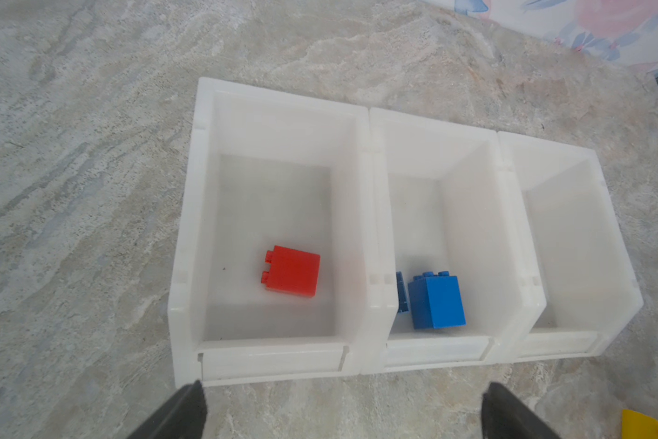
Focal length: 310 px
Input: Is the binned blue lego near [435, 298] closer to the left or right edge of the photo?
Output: right
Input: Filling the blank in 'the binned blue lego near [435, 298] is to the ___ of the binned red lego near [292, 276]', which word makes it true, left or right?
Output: right
